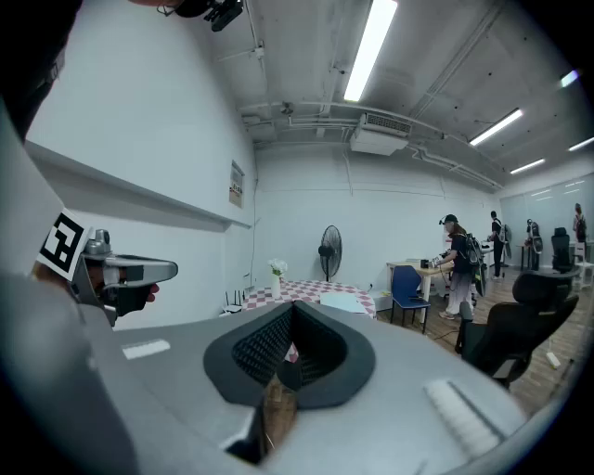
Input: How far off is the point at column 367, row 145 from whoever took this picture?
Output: 2.01 m.
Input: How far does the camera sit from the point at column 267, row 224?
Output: 2.36 m.
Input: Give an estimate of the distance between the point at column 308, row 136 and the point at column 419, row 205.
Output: 2.57 m.
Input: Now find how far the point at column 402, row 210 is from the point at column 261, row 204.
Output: 2.63 m.
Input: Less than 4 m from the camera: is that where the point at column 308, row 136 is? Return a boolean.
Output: True
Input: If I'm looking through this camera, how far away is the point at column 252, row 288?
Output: 2.15 m.
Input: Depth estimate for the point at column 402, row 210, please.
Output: 2.28 m.
